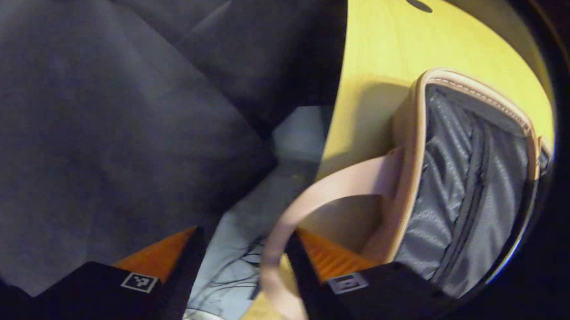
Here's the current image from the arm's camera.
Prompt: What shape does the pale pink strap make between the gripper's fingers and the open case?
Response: A curved arc

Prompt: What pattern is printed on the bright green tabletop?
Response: The tabletop is yellow, not bright green, and it has no bold printed pattern.

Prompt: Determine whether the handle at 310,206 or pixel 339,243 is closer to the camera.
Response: The handle at 310,206 is in front.

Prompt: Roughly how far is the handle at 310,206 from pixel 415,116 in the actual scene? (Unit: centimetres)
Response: Looks like 9.2 centimetres.

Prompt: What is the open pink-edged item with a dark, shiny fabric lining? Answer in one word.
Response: Bag

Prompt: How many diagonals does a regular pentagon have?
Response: A regular pentagon has five diagonals.

